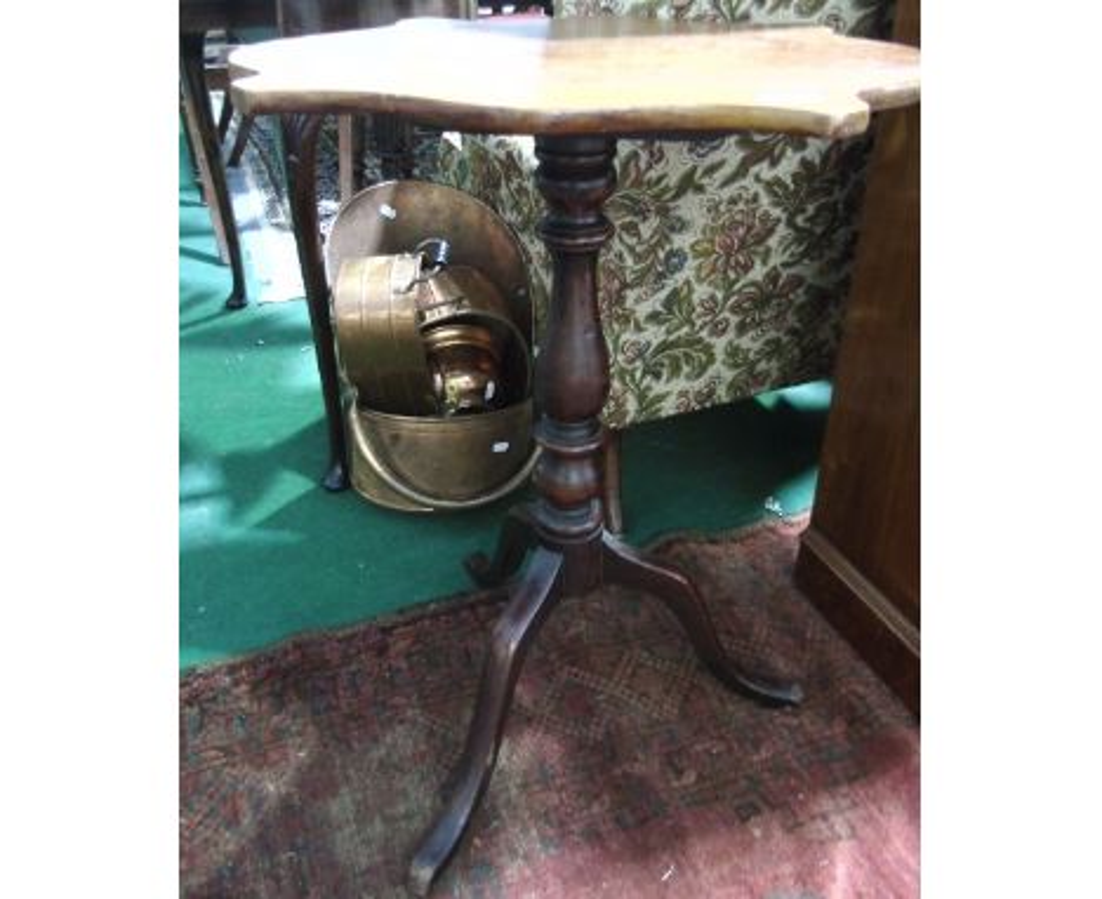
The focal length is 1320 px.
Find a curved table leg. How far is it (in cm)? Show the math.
Position in the image: (314, 281)
Endpoints: (295, 116), (342, 488)
Span in pixels = √((342 - 295)² + (488 - 116)²) = 375 px
Physical span ≈ 42.0 cm
Distance from the camera = focal length · physical span / span in pixels = 1320 · 42.0 / 375 = 147.8 cm
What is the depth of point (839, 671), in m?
1.42
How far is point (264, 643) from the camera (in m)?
1.44
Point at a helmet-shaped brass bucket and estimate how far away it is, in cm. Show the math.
Position in the image: (432, 347)
Endpoints: (410, 182), (453, 507)
Span in pixels = √((453 - 410)² + (507 - 182)²) = 328 px
Physical span ≈ 40.6 cm
Distance from the camera = focal length · physical span / span in pixels = 1320 · 40.6 / 328 = 163.4 cm
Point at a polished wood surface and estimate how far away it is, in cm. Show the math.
Position in the image: (585, 78)
Endpoints: (231, 69), (914, 83)
Span in pixels = √((914 - 231)² + (83 - 69)²) = 683 px
Physical span ≈ 53.9 cm
Distance from the camera = focal length · physical span / span in pixels = 1320 · 53.9 / 683 = 104.2 cm
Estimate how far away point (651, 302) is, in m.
1.45
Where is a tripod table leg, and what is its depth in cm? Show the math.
Position in the image: (691, 620)
Endpoints: (603, 537), (794, 704)
Span in pixels = √((794 - 603)² + (704 - 537)²) = 254 px
Physical span ≈ 26.0 cm
Distance from the camera = focal length · physical span / span in pixels = 1320 · 26.0 / 254 = 135.1 cm
